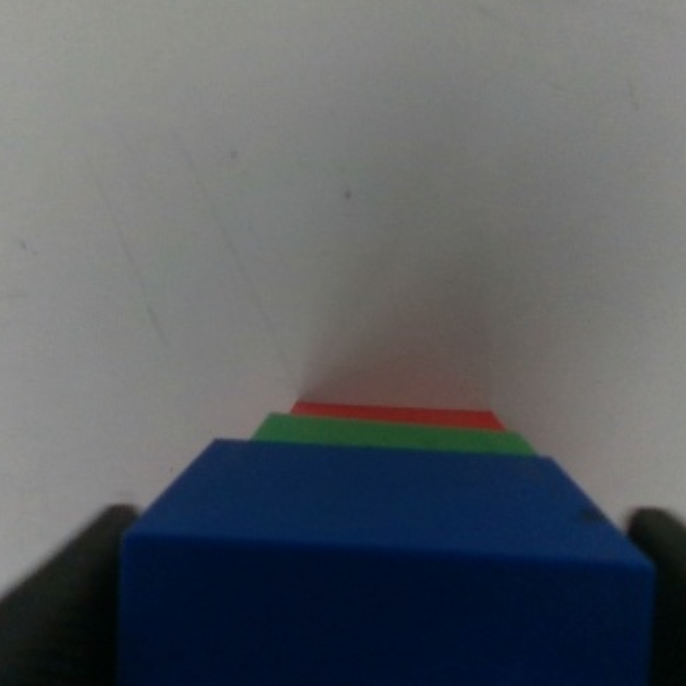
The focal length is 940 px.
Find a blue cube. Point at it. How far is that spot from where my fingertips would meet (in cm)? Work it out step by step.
Where the fingertips would meet: at (368, 595), depth ≈ 11.9 cm
Blue cube: at (387, 578), depth ≈ 9.5 cm
Forward = object depth - fingertip depth = 9.5 - 11.9 = -2.4 cm
Right of the fingertips ≈ 0.0 cm
Down from the fingertips ≈ -0.8 cm
Distance = √(forward² + right² + down²) = √((-2.4)² + 0.0² + (-0.8)²) = 2.5 cm
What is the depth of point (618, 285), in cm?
23.1
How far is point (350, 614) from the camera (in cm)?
9.5
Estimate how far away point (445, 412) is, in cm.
22.9
